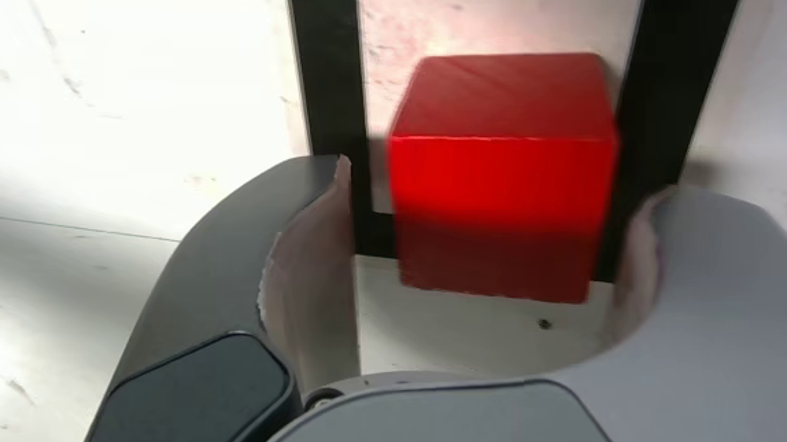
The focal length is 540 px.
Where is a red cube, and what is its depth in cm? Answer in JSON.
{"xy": [502, 140], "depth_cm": 9.7}
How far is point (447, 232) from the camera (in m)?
0.112
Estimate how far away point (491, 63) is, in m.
0.122
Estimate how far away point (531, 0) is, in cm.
11.7
